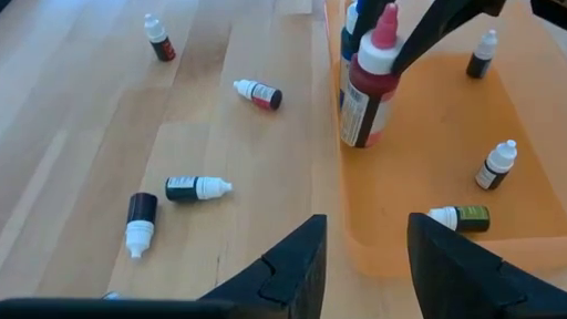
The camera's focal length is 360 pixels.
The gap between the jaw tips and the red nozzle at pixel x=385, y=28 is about 150 millimeters.
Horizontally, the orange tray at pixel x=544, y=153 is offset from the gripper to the right.
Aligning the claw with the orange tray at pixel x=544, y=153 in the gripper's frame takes 176 millimeters right and 37 millimeters down.
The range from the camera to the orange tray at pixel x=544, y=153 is 304 millimeters.
